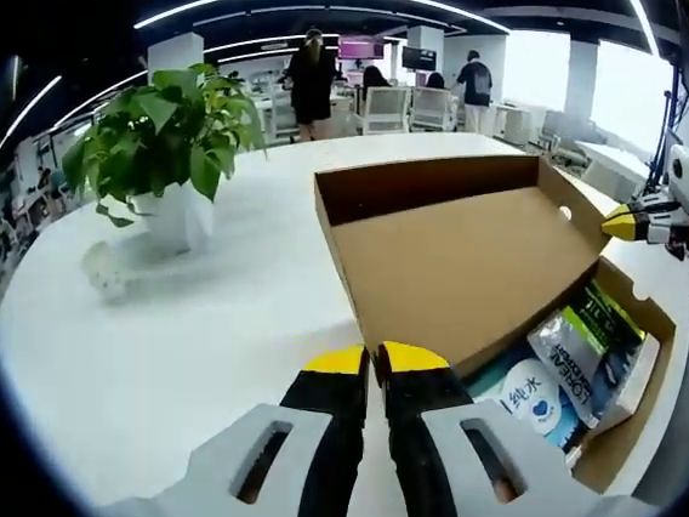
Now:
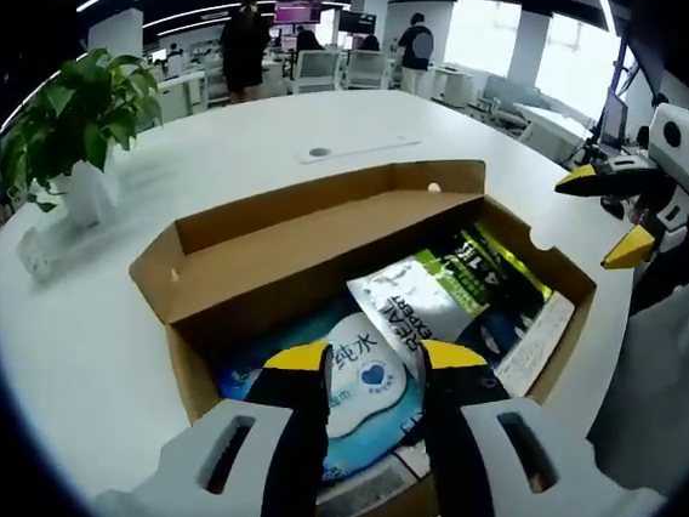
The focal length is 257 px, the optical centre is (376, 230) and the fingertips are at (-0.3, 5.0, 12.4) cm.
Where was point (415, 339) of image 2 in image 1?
[571, 377]
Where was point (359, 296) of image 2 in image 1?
[536, 347]
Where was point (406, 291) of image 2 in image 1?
[563, 340]
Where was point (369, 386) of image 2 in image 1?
[538, 417]
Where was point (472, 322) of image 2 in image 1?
[600, 361]
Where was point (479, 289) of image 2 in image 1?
[602, 335]
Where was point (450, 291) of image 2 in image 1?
[586, 338]
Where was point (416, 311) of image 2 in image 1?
[570, 355]
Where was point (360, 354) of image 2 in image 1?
[530, 394]
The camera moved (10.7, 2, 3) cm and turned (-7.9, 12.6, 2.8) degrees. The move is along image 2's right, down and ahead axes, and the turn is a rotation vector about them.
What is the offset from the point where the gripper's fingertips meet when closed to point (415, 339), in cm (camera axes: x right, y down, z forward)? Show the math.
Same point in image 1: (571, 377)
Lens distortion: too large to triangulate
Estimated depth ~ 16.0 cm
Right of the camera ~ 2.6 cm
Down from the camera ~ 7.3 cm
From the fingertips = (right, down, depth) - fingertips = (2.6, 7.3, 16.0) - (-0.3, 5.0, 12.4) = (2.9, 2.3, 3.6) cm
Between the fingers? no
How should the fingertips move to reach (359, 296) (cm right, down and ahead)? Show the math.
Same point in image 1: (536, 347)
Lens distortion: too large to triangulate
Estimated depth ~ 17.2 cm
Right of the camera = (x - centre x) * depth / focal length = (359 - 376) * 17.2 / 257 = -1.1 cm
Down from the camera = (y - centre y) * depth / focal length = (296 - 230) * 17.2 / 257 = 4.4 cm
From the fingertips = (right, down, depth) - fingertips = (-1.1, 4.4, 17.2) - (-0.3, 5.0, 12.4) = (-0.8, -0.6, 4.8) cm
Between the fingers? no
